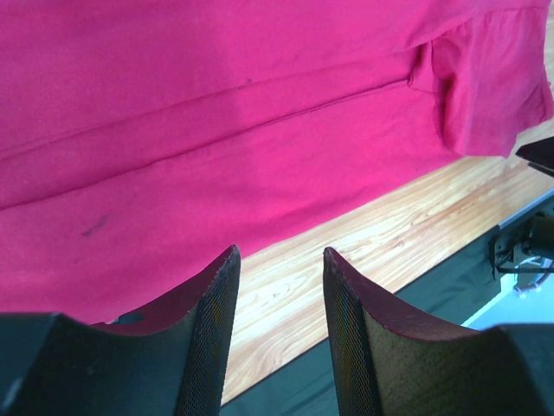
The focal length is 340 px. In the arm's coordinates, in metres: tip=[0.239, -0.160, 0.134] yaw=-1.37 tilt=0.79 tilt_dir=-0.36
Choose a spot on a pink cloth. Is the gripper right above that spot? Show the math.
Pink cloth: pixel (174, 132)
Where the gripper would land: (204, 205)
Error right in the picture ≈ -0.020 m
Error up in the picture ≈ 0.054 m
Picture right, in the arm's axes = (cos(yaw), sin(yaw)) = (cos(-1.37), sin(-1.37)) = (0.199, -0.980)
Picture up, in the arm's axes = (-sin(yaw), cos(yaw)) = (0.980, 0.199)
Move = error right × picture right + error up × picture up = -0.020 × (0.199, -0.980) + 0.054 × (0.980, 0.199) = (0.049, 0.030) m
Goal = tip + move = (0.239, -0.160) + (0.049, 0.030) = (0.288, -0.130) m
Length of the move = √(0.049² + 0.030²) = 0.057 m
Lined up (within 0.02 m)? 0.057 ≥ 0.02, so no
